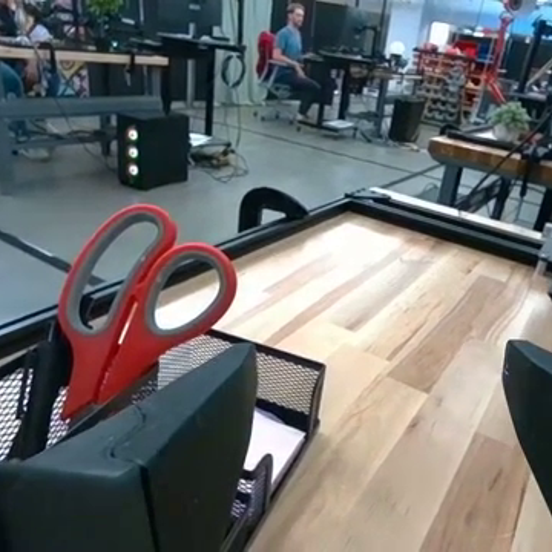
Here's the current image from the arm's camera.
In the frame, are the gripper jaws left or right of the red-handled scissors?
Right.
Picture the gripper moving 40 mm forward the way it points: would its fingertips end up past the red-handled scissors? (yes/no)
No.
